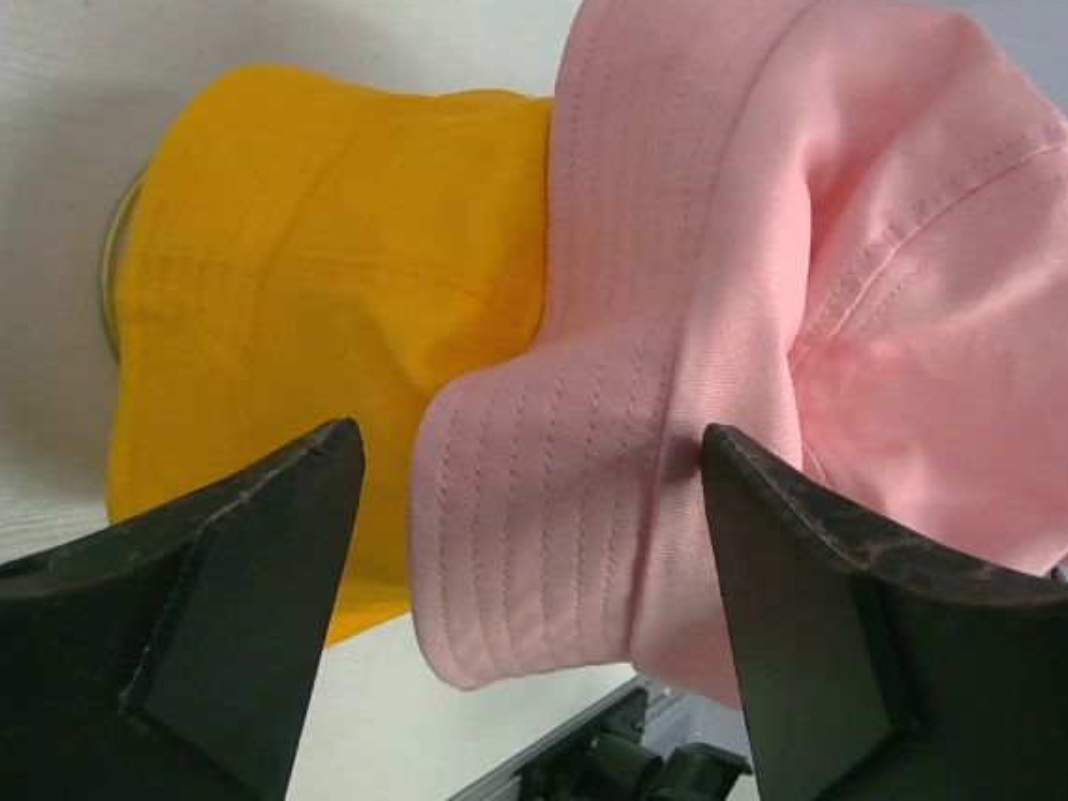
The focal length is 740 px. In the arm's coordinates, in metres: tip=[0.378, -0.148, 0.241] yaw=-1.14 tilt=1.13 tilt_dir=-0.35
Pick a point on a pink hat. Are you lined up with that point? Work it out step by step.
Pink hat: pixel (835, 241)
Going straight down, the gripper lands at: (458, 424)
Error right in the image ~ 0.057 m
Error up in the image ~ 0.039 m
Image right, in the arm's axes = (cos(yaw), sin(yaw)) = (cos(-1.14), sin(-1.14)) = (0.418, -0.909)
Image up, in the arm's axes = (-sin(yaw), cos(yaw)) = (0.909, 0.418)
Move = error right * image right + error up * image up = 0.057 * (0.418, -0.909) + 0.039 * (0.909, 0.418) = (0.059, -0.036) m
Goal = tip + move = (0.378, -0.148) + (0.059, -0.036) = (0.437, -0.184) m
Length of the move = sqrt(0.059**2 + (-0.036)**2) = 0.069 m
Lined up (within 0.02 m)? 0.069 >= 0.02, so no
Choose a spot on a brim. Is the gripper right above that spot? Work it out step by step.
Brim: pixel (546, 448)
Going straight down, the gripper lands at: (458, 424)
Error right in the image ~ 0.007 m
Error up in the image ~ -0.003 m
Image right, in the arm's axes = (cos(yaw), sin(yaw)) = (cos(-1.14), sin(-1.14)) = (0.418, -0.909)
Image up, in the arm's axes = (-sin(yaw), cos(yaw)) = (0.909, 0.418)
Move = error right * image right + error up * image up = 0.007 * (0.418, -0.909) + (-0.003) * (0.909, 0.418) = (0.000, -0.008) m
Goal = tip + move = (0.378, -0.148) + (0.000, -0.008) = (0.378, -0.156) m
Length of the move = sqrt(0.000**2 + (-0.008)**2) = 0.008 m
Lined up (within 0.02 m)? 0.008 < 0.02, so yes
